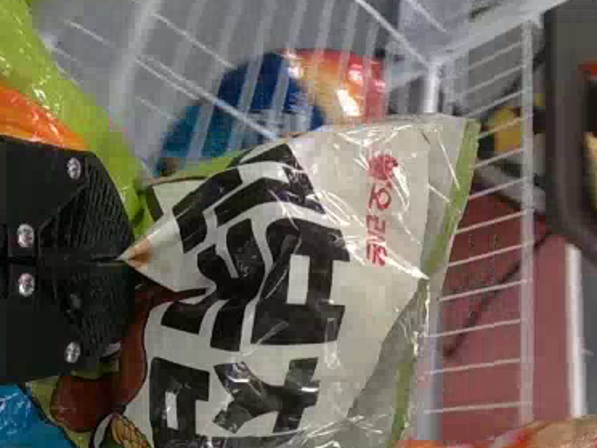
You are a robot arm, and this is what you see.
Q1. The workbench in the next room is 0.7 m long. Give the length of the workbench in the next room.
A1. The workbench in the next room is 0.7 m long.

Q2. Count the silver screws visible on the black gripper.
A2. Four screws

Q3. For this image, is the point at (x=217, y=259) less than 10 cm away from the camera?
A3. Nope

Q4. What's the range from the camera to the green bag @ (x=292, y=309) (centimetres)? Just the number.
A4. 16.6

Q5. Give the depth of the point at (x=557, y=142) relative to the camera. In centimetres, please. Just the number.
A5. 114.1

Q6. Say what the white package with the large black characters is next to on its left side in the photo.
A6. It is next to the black gripper with silver screws.

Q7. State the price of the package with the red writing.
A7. I can't tell its price from the photo.

